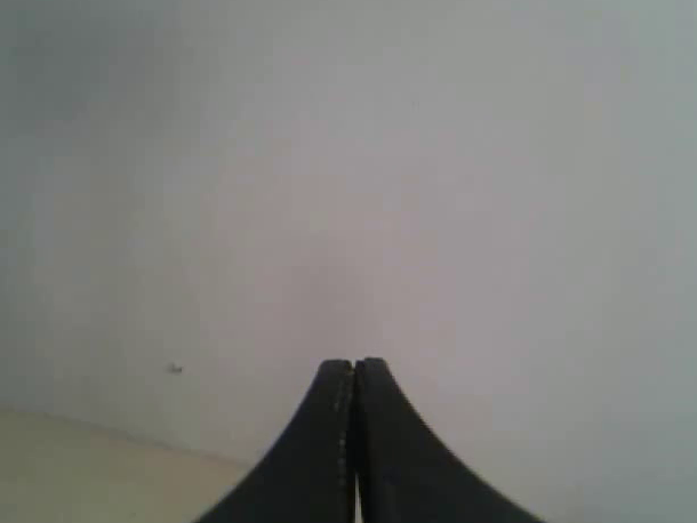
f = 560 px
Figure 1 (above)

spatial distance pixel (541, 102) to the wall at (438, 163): 12.7 cm
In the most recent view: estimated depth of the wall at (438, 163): 65.6 cm
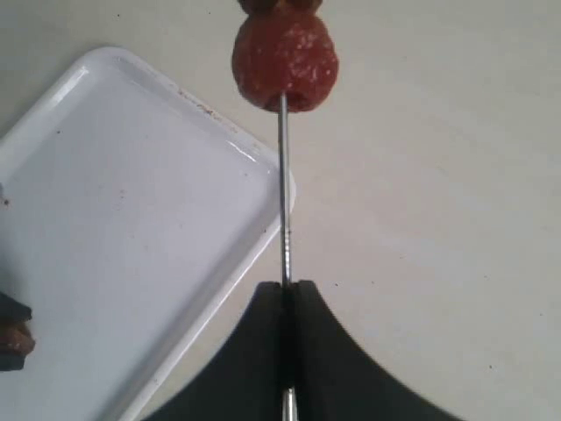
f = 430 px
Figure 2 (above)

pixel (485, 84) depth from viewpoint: 28.1 cm
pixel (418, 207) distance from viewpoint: 26.3 cm
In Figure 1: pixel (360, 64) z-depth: 66.0 cm
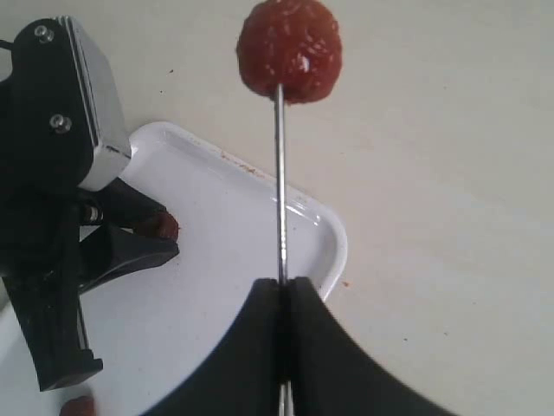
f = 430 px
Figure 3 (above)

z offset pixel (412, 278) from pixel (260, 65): 14.3 cm
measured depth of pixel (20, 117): 15.7 cm
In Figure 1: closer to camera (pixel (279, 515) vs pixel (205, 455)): pixel (279, 515)
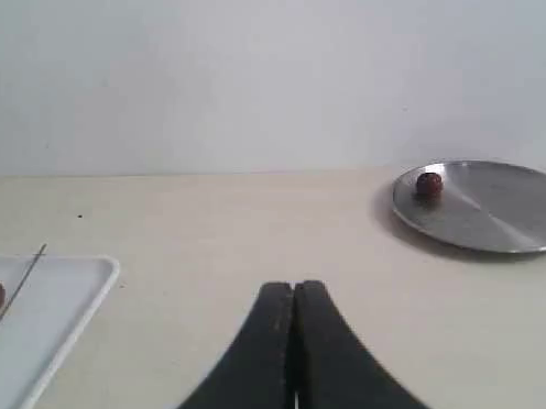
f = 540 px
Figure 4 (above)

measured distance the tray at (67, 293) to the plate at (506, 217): 43.1 cm
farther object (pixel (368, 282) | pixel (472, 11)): pixel (472, 11)
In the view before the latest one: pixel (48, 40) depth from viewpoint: 15.3 cm
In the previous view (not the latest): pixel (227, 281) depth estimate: 27.5 cm
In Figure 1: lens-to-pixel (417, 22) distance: 63.2 cm
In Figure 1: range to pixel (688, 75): 56.2 cm
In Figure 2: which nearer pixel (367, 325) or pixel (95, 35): pixel (367, 325)
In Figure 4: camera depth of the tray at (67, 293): 49.4 cm
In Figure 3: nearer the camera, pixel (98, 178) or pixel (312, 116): pixel (98, 178)
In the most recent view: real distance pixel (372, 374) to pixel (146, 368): 35.9 cm
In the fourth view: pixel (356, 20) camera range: 59.4 cm
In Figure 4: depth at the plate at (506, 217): 55.7 cm
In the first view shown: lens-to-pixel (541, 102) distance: 60.9 cm
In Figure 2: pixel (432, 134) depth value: 27.6 cm
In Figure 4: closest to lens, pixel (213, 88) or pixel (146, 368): pixel (146, 368)
